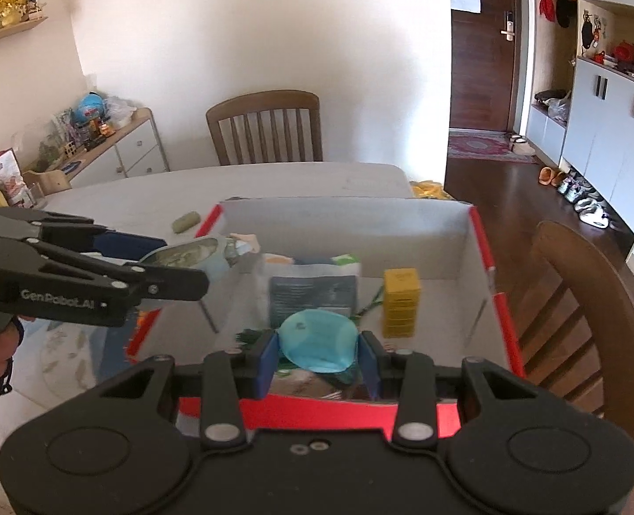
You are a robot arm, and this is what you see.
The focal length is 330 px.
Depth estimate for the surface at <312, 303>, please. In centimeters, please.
33.3cm.

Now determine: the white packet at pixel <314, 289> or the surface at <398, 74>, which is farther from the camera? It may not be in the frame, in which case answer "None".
The surface at <398, 74>.

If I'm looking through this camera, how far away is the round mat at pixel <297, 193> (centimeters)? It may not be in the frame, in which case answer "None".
None

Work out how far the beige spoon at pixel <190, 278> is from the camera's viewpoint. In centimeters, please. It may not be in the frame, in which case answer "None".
None

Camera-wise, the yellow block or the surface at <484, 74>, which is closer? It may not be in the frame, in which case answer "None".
The yellow block.

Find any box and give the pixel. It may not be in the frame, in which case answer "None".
<444, 313>

